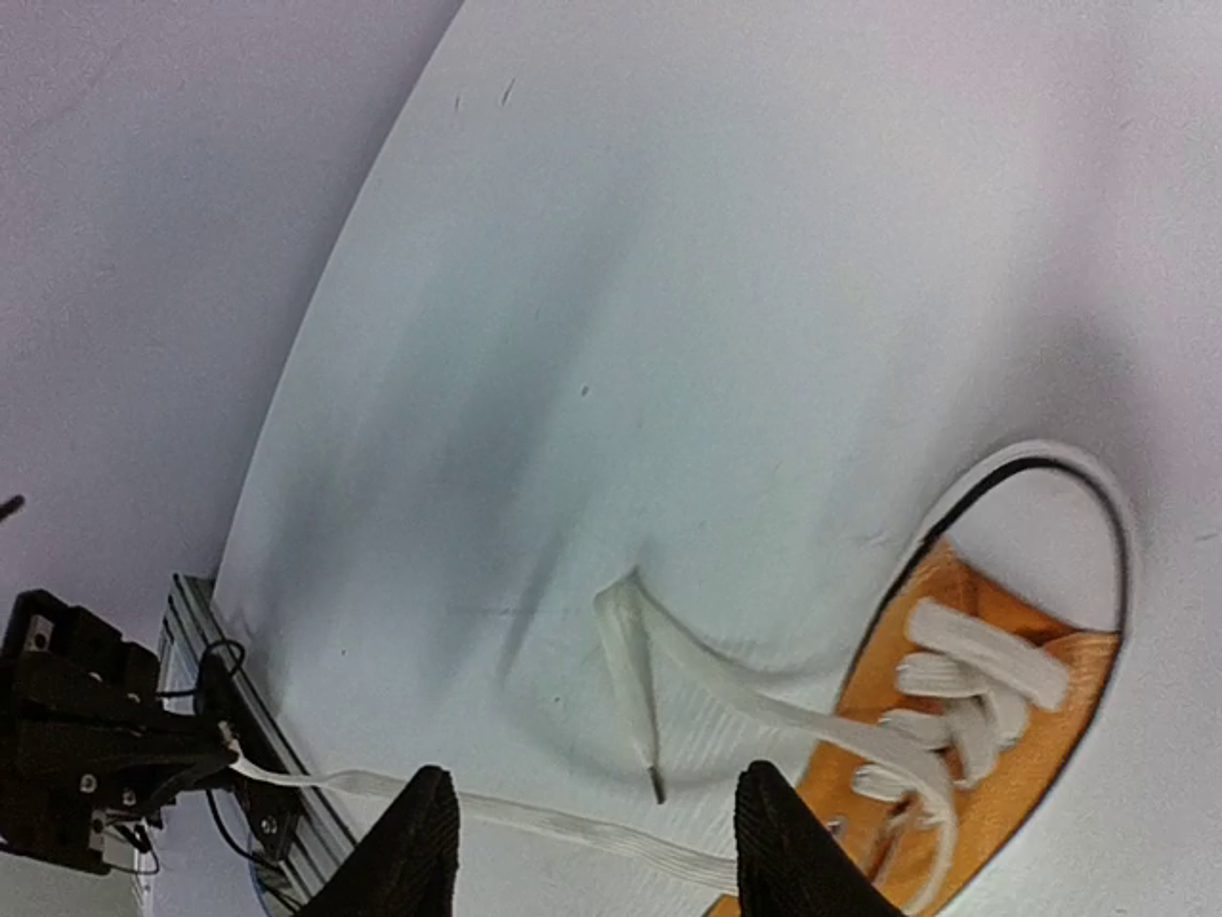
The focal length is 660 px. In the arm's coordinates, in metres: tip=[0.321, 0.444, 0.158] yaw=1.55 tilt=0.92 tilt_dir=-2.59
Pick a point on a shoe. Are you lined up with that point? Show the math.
Shoe: at (993, 726)
Going straight down, the gripper lands at: (835, 702)
Offset right in the image ≈ 0.052 m
Offset up in the image ≈ -0.008 m
Image right, in the arm's axes = (cos(yaw), sin(yaw)) = (cos(1.55), sin(1.55)) = (0.021, 1.000)
Image up, in the arm's axes = (-sin(yaw), cos(yaw)) = (-1.000, 0.021)
Move = offset right · image right + offset up · image up = 0.052 · (0.021, 1.000) + (-0.008) · (-1.000, 0.021) = (0.009, 0.052) m
New position = tip + move = (0.321, 0.444) + (0.009, 0.052) = (0.330, 0.496) m
Distance to move = √(0.009² + 0.052²) = 0.053 m
Lined up (within 0.02 m)? 0.053 ≥ 0.02, so no
